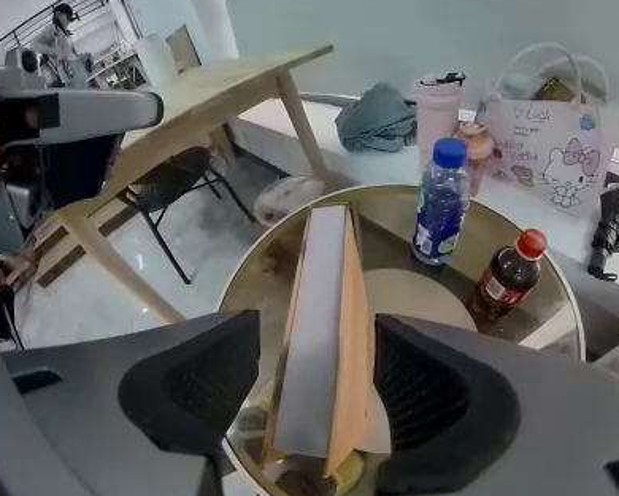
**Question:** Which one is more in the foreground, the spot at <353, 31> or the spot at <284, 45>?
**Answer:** the spot at <353, 31>

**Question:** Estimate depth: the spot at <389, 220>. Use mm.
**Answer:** about 483 mm

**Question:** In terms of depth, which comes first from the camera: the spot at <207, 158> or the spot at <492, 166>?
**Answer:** the spot at <492, 166>

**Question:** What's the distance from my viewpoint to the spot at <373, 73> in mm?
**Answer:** about 648 mm

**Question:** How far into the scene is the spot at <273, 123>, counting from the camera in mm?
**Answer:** about 987 mm

